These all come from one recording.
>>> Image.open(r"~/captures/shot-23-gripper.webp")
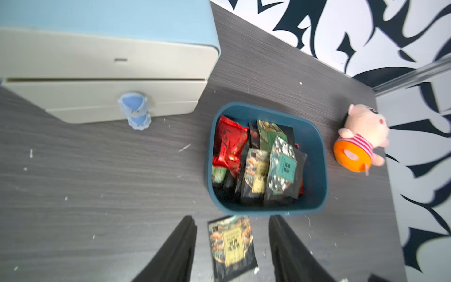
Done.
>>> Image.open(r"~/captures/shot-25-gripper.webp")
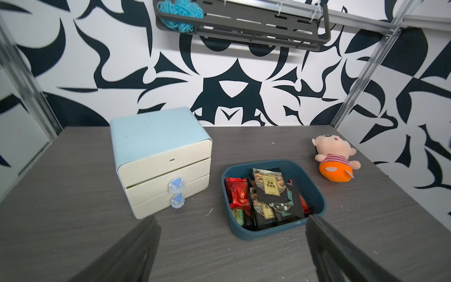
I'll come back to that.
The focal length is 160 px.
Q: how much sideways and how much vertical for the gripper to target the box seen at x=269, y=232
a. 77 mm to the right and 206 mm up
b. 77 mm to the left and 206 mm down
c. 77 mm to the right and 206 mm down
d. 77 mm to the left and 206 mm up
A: c. 77 mm to the right and 206 mm down
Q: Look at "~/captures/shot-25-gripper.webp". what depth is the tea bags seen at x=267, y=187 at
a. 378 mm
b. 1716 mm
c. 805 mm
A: a. 378 mm
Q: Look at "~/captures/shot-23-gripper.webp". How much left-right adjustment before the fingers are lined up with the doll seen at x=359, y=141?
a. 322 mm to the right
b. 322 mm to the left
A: a. 322 mm to the right
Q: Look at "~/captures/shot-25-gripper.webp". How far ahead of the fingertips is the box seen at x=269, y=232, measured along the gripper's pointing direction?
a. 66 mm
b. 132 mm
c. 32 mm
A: b. 132 mm
